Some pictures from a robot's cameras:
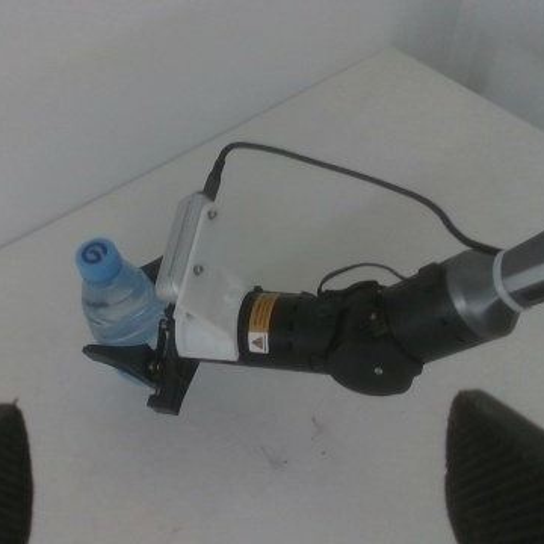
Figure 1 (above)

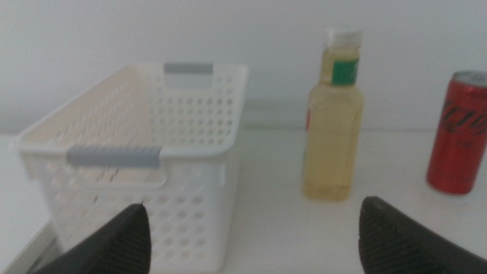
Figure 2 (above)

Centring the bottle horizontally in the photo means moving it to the left.
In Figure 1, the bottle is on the left.
